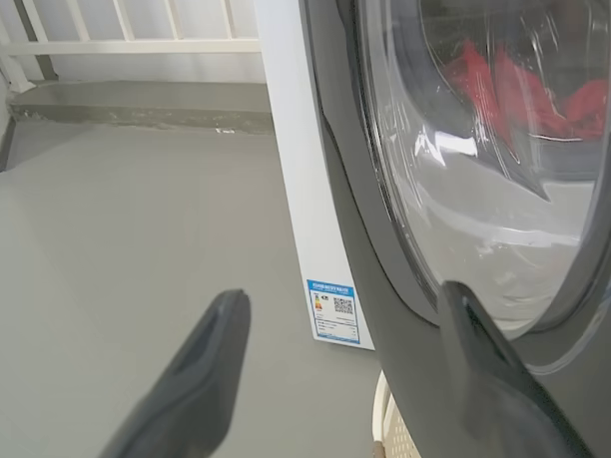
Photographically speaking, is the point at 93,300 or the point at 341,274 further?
the point at 93,300

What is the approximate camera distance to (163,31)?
130.6cm

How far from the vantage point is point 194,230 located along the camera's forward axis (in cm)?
100.3

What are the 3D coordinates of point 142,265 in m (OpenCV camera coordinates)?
(-0.296, 0.068, 0.928)

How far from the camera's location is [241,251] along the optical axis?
92.1 centimetres

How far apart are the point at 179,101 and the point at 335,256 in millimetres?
953

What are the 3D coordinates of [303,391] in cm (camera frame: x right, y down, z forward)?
(-0.3, 21.4, 65.3)

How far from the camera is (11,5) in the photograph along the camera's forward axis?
4.663 feet

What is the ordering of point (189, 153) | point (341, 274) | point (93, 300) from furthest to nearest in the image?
point (189, 153)
point (93, 300)
point (341, 274)

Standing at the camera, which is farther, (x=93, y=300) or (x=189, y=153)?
(x=189, y=153)

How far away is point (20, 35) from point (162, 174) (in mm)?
700

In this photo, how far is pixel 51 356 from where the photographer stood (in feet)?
2.534

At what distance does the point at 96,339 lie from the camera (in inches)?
30.97

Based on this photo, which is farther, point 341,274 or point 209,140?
point 209,140

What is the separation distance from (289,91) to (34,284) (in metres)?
0.690

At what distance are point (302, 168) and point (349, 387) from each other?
303 millimetres

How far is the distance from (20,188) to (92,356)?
72.2 cm

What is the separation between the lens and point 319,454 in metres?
0.576

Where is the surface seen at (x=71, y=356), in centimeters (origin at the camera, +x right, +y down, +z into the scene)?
(-34.6, 19.0, 76.6)

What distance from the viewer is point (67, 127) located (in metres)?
1.607

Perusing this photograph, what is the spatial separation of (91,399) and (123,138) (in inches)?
36.87

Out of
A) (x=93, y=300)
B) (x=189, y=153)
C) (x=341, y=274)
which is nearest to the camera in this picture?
(x=341, y=274)

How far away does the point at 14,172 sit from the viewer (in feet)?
4.484
